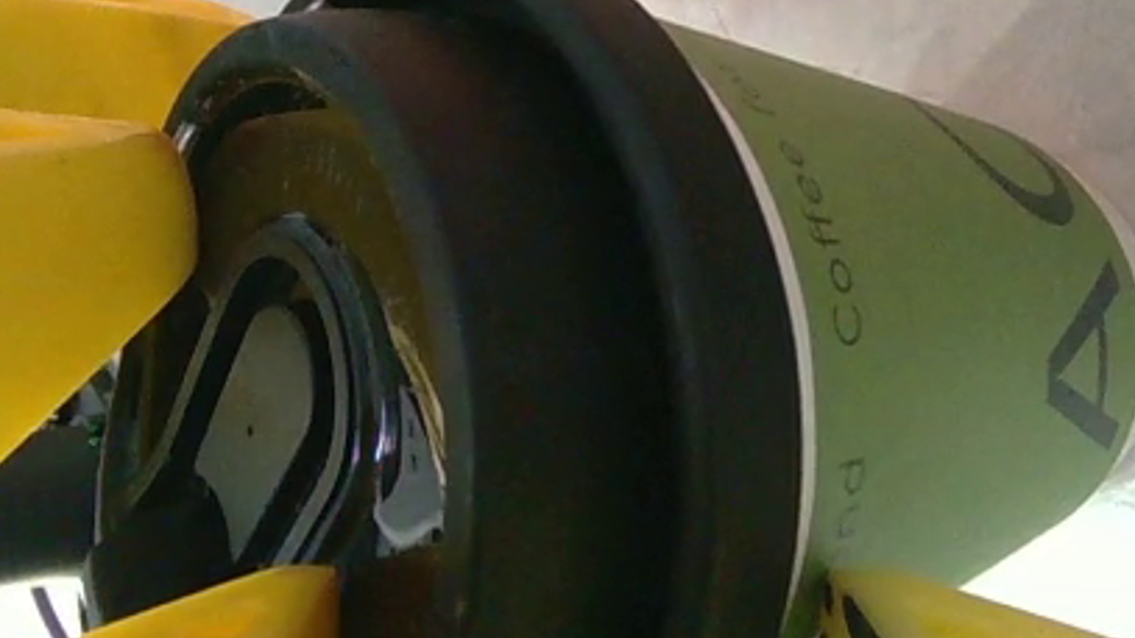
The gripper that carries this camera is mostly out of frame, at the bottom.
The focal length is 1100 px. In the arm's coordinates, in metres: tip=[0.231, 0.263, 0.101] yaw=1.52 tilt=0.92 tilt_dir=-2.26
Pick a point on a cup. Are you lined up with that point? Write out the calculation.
Cup: at (921, 316)
Spot straight below the gripper: (590, 620)
Offset right in the image ≈ 0.015 m
Offset up in the image ≈ 0.025 m
Image right, in the arm's axes = (cos(yaw), sin(yaw)) = (cos(1.52), sin(1.52)) = (0.051, 0.999)
Image up, in the arm's axes = (-sin(yaw), cos(yaw)) = (-0.999, 0.051)
Move = offset right · image right + offset up · image up = 0.015 · (0.051, 0.999) + 0.025 · (-0.999, 0.051) = (-0.024, 0.016) m
New position = tip + move = (0.231, 0.263) + (-0.024, 0.016) = (0.207, 0.279) m
Length of the move = √((-0.024)² + 0.016²) = 0.029 m
Lined up (within 0.02 m)? 0.029 ≥ 0.02, so no
